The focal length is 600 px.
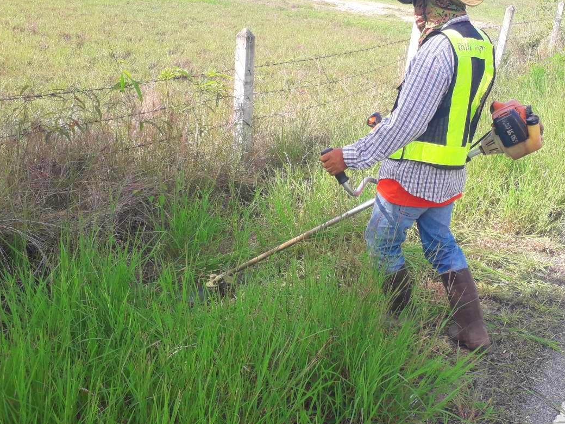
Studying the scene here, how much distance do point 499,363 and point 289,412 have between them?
1385 millimetres

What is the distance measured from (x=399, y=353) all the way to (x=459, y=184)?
3.31ft

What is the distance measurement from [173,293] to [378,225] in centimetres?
109

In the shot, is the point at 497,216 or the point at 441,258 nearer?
the point at 441,258

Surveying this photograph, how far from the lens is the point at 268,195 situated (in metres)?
4.54

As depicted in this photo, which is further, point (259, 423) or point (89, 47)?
point (89, 47)

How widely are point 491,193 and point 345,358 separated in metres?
2.81

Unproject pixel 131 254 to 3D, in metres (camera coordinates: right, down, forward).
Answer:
(-0.91, 0.25, 3.70)

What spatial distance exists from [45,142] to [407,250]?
95.6 inches

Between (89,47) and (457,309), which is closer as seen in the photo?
(457,309)

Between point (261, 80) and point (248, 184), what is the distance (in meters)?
4.88

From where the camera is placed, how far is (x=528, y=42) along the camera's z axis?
10.3 metres

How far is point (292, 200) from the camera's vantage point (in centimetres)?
428

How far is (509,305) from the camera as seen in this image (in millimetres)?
3567

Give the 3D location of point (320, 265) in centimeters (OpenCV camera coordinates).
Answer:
(18, 26, 285)

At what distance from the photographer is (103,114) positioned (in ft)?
16.8

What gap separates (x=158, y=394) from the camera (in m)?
2.08

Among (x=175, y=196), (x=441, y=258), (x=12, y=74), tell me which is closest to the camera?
(x=441, y=258)

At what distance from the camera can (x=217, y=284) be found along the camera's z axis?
324cm

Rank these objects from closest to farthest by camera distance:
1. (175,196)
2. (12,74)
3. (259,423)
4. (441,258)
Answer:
(259,423) → (441,258) → (175,196) → (12,74)

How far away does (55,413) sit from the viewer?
198 centimetres

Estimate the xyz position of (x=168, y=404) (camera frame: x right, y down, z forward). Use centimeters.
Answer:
(-36, 61, 194)

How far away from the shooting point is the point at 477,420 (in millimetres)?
2568
